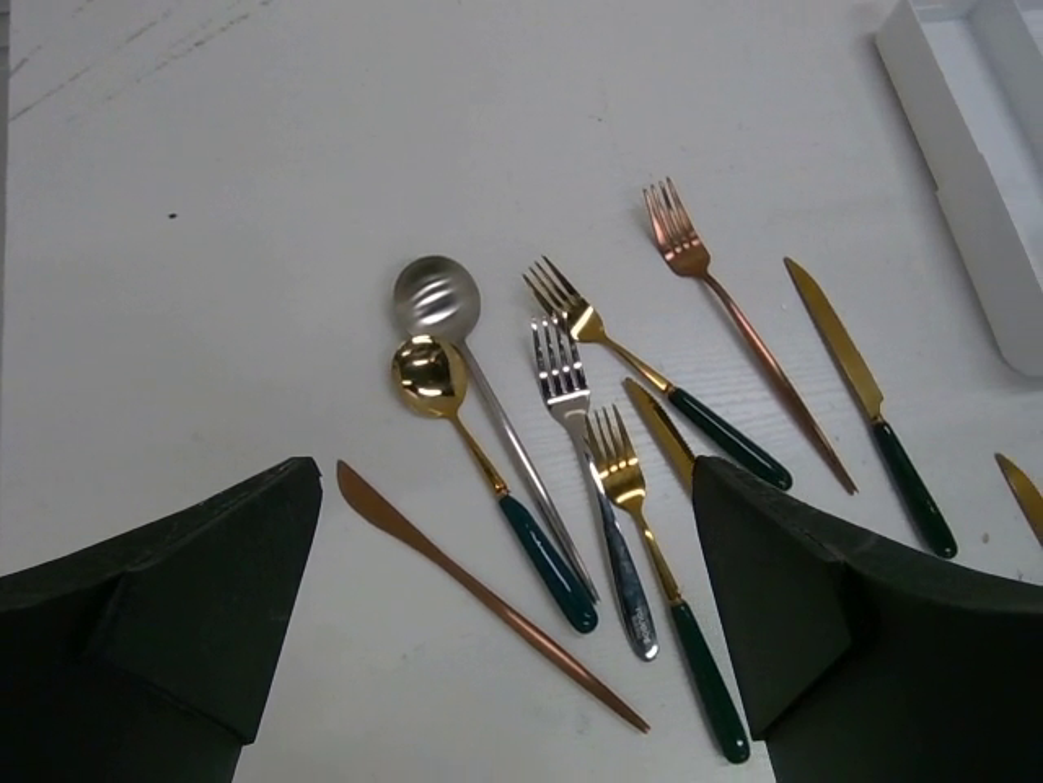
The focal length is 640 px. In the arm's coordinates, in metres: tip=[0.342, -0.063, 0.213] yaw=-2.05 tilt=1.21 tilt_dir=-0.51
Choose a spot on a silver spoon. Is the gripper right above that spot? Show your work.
Silver spoon: pixel (435, 292)
Where the gripper would land: (493, 550)
Gap right in the image ≈ -0.033 m
Gap up in the image ≈ 0.136 m
Image right, in the arm's axes = (cos(yaw), sin(yaw)) = (cos(-2.05), sin(-2.05)) = (-0.461, -0.887)
Image up, in the arm's axes = (-sin(yaw), cos(yaw)) = (0.887, -0.461)
Move = gap right × image right + gap up × image up = -0.033 × (-0.461, -0.887) + 0.136 × (0.887, -0.461) = (0.136, -0.033) m
New position = tip + move = (0.342, -0.063) + (0.136, -0.033) = (0.478, -0.096) m
Distance to move = √(0.136² + (-0.033)²) = 0.140 m
Lined up (within 0.02 m)? 0.140 ≥ 0.02, so no
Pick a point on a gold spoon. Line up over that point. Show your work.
Gold spoon: pixel (429, 367)
Where the gripper would land: (493, 550)
Gap right in the image ≈ -0.035 m
Gap up in the image ≈ 0.093 m
Image right, in the arm's axes = (cos(yaw), sin(yaw)) = (cos(-2.05), sin(-2.05)) = (-0.461, -0.887)
Image up, in the arm's axes = (-sin(yaw), cos(yaw)) = (0.887, -0.461)
Move = gap right × image right + gap up × image up = -0.035 × (-0.461, -0.887) + 0.093 × (0.887, -0.461) = (0.099, -0.012) m
New position = tip + move = (0.342, -0.063) + (0.099, -0.012) = (0.441, -0.075) m
Distance to move = √(0.099² + (-0.012)²) = 0.100 m
Lined up before the move (within 0.02 m)? 0.100 ≥ 0.02, so no
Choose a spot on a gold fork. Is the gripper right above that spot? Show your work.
Gold fork: pixel (678, 243)
Where the gripper would land: (493, 550)
Gap right in the image ≈ 0.113 m
Gap up in the image ≈ 0.182 m
Image right, in the arm's axes = (cos(yaw), sin(yaw)) = (cos(-2.05), sin(-2.05)) = (-0.461, -0.887)
Image up, in the arm's axes = (-sin(yaw), cos(yaw)) = (0.887, -0.461)
Move = gap right × image right + gap up × image up = 0.113 × (-0.461, -0.887) + 0.182 × (0.887, -0.461) = (0.109, -0.184) m
New position = tip + move = (0.342, -0.063) + (0.109, -0.184) = (0.451, -0.247) m
Distance to move = √(0.109² + (-0.184)²) = 0.214 m
Lined up (within 0.02 m)? 0.214 ≥ 0.02, so no
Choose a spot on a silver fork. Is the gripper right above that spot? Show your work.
Silver fork: pixel (559, 367)
Where the gripper would land: (493, 550)
Gap right in the image ≈ 0.037 m
Gap up in the image ≈ 0.102 m
Image right, in the arm's axes = (cos(yaw), sin(yaw)) = (cos(-2.05), sin(-2.05)) = (-0.461, -0.887)
Image up, in the arm's axes = (-sin(yaw), cos(yaw)) = (0.887, -0.461)
Move = gap right × image right + gap up × image up = 0.037 × (-0.461, -0.887) + 0.102 × (0.887, -0.461) = (0.073, -0.080) m
New position = tip + move = (0.342, -0.063) + (0.073, -0.080) = (0.415, -0.143) m
Distance to move = √(0.073² + (-0.080)²) = 0.108 m
Lined up (within 0.02 m)? 0.108 ≥ 0.02, so no
